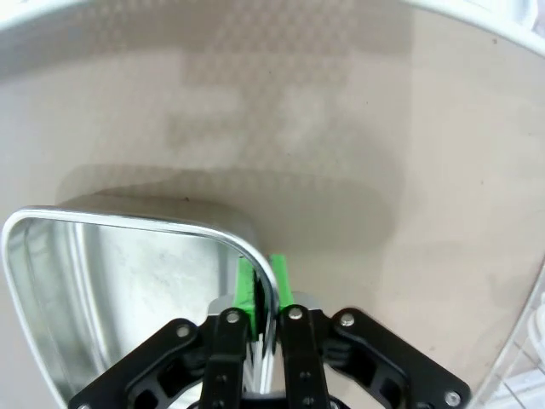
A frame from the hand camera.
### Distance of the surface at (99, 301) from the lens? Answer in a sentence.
The surface at (99, 301) appears at a camera distance of 16.7 cm.

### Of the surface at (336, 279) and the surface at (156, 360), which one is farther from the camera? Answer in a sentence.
From the camera's viewpoint, the farther of the surface at (156, 360) and the surface at (336, 279) is the surface at (336, 279).

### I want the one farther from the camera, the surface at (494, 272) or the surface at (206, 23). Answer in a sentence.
Depth comparison of the surface at (494, 272) and the surface at (206, 23): the farther is the surface at (494, 272).

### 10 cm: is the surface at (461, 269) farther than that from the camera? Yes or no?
Yes.

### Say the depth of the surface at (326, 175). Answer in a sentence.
Relative to the camera, the surface at (326, 175) sits at a depth of 14.7 cm.

